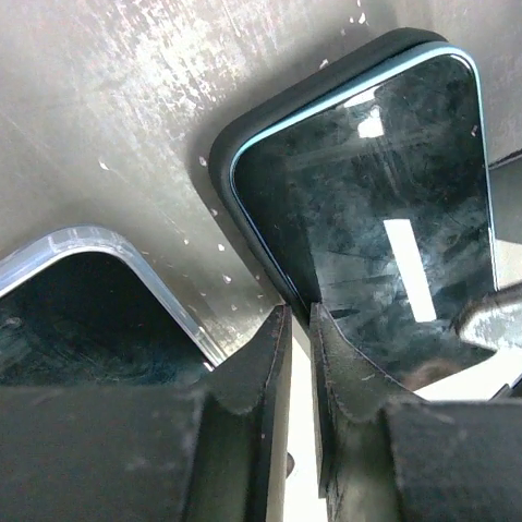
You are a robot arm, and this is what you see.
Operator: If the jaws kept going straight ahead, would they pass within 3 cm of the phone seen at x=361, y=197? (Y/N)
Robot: N
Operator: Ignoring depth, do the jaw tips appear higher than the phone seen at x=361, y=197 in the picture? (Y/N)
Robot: N.
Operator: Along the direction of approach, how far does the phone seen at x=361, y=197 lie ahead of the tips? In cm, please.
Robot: Around 1.4 cm to go.
